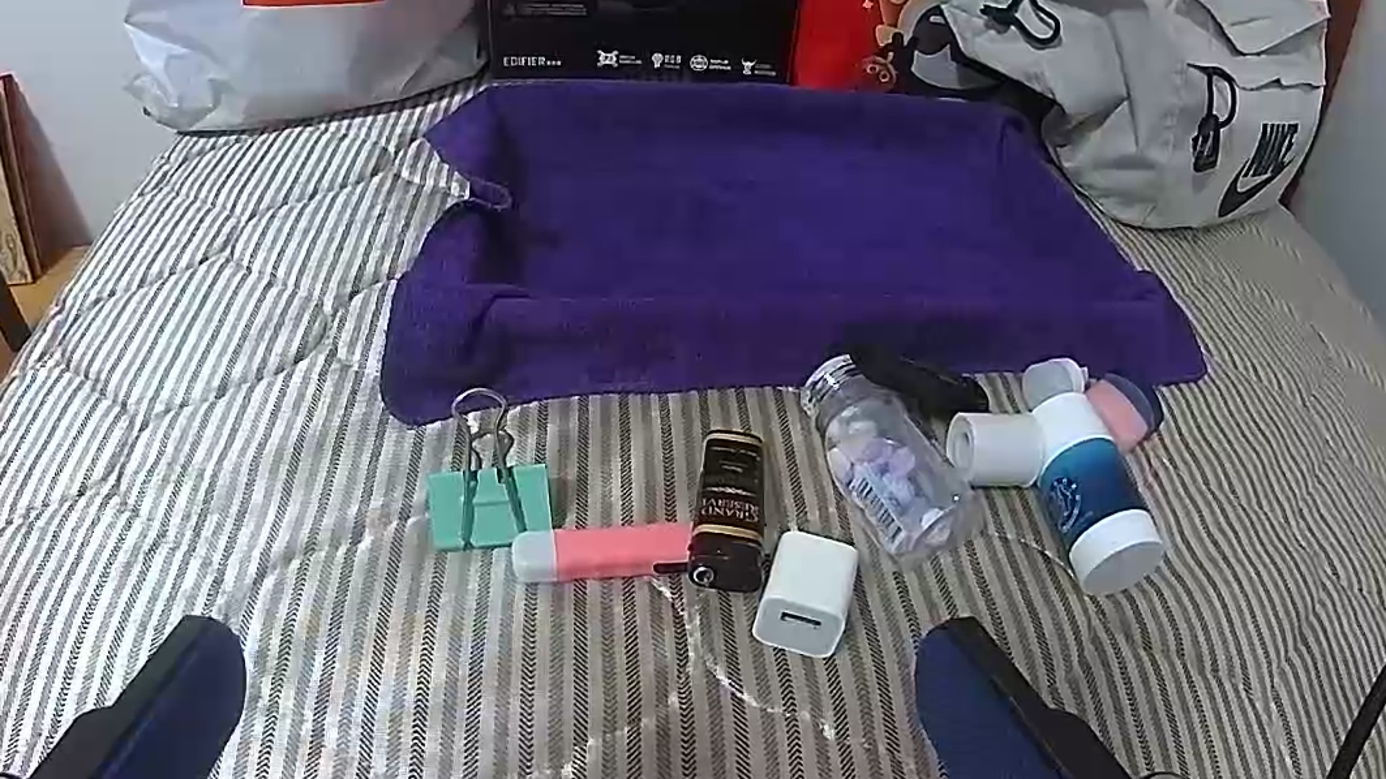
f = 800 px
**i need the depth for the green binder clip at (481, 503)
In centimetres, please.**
It's roughly 27.0 centimetres from the lens.

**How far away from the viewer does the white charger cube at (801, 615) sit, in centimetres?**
Estimated at 23.0 centimetres.

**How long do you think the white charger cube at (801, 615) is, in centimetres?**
around 3.7 centimetres

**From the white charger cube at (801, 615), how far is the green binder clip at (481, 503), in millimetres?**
The distance is about 112 millimetres.

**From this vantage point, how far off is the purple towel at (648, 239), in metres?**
Estimated at 0.389 metres.

